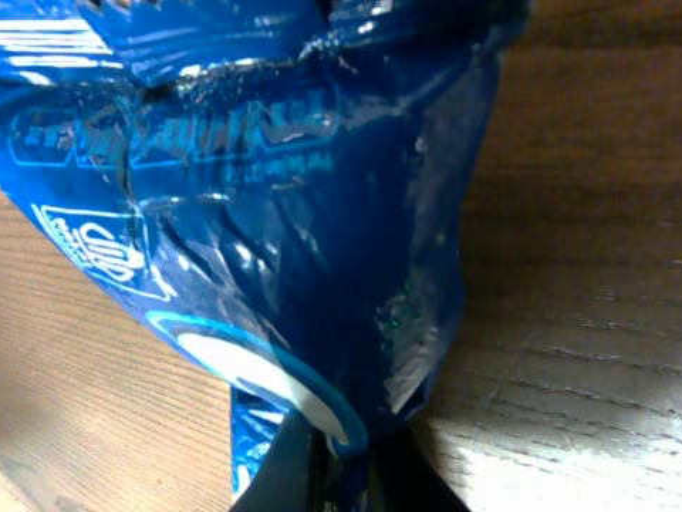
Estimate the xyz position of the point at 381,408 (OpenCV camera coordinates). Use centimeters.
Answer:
(0.6, 2.4, 7.4)

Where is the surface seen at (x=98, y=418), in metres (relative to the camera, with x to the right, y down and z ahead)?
(-0.102, 0.068, 0.191)

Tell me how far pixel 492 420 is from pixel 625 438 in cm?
2.1

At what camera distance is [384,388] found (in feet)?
0.238

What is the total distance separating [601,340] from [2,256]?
19.8 centimetres

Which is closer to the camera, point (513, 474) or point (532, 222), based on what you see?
point (532, 222)

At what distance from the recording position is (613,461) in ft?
0.245

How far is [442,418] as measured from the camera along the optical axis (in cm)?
9.0

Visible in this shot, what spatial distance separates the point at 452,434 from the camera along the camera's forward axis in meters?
0.090

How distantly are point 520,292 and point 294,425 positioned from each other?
4.1 centimetres

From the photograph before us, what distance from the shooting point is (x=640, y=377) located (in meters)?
0.067

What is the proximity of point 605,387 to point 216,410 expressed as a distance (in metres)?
0.104

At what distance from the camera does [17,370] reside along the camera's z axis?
223 millimetres

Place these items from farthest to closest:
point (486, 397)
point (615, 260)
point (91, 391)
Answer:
point (91, 391) → point (486, 397) → point (615, 260)

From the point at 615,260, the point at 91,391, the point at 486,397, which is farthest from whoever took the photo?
the point at 91,391

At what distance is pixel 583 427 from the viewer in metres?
0.075

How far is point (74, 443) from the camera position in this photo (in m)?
0.224

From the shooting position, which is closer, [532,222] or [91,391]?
[532,222]

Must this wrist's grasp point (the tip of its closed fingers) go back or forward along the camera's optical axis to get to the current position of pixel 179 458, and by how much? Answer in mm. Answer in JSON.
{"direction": "forward", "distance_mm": 70}

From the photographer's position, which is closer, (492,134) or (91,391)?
(492,134)

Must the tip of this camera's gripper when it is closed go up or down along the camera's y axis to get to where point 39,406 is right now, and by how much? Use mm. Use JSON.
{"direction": "down", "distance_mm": 41}

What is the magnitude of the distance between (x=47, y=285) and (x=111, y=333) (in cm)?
3.3

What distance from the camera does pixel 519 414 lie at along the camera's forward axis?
0.080 m

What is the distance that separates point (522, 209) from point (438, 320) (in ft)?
0.067

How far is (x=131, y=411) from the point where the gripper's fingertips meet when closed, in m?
0.110

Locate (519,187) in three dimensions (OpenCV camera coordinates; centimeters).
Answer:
(2.5, -1.0, 6.4)

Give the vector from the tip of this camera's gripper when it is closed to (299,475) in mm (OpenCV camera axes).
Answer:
(-4, -6, -35)
